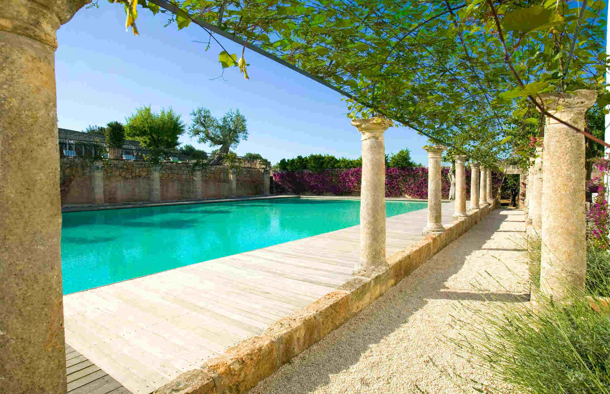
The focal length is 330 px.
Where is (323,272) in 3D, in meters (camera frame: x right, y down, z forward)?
(0.27, 1.09, 4.74)

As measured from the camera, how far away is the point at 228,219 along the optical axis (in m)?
14.6

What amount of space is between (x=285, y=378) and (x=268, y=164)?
2656cm

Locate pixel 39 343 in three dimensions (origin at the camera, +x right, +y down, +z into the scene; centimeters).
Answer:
(-97, 54, 120)

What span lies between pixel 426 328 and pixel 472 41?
9.06 feet

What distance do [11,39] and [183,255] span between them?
8.04m

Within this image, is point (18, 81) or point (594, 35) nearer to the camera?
point (18, 81)

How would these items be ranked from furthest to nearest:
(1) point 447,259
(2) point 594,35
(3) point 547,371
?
(1) point 447,259 > (2) point 594,35 > (3) point 547,371

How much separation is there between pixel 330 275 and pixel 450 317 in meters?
1.62

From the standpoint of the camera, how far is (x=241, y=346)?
8.15 feet

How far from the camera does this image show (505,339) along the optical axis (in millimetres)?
2004

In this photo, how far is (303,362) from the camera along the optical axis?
9.07ft

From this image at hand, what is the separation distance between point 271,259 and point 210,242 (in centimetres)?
525

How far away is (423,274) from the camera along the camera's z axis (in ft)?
17.2

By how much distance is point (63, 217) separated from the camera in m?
13.3

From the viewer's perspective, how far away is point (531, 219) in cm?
920

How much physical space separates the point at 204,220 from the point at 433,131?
10817 millimetres

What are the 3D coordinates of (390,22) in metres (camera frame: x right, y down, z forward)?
(0.66, -1.36, 2.55)

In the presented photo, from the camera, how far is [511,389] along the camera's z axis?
6.06ft

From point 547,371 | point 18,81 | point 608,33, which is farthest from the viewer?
point 608,33

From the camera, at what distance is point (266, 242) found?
10.2m

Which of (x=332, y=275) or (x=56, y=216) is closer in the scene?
(x=56, y=216)

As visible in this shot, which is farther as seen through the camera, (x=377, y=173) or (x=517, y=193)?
(x=517, y=193)
